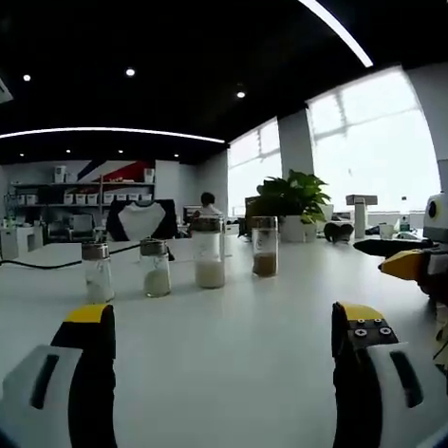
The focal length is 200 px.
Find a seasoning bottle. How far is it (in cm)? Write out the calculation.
Location: (263, 225)
Edge pixels: (253, 246), (277, 246)
Apparent size = 277 - 253 = 24 px
True size ≈ 4.8 cm
Distance = focal length * true size / apparent size = 200 * 4.8 / 24 = 40.0 cm
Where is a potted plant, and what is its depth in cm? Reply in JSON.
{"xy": [295, 198], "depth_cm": 90.7}
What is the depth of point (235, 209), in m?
4.28
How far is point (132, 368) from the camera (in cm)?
11.4
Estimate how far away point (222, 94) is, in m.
2.84
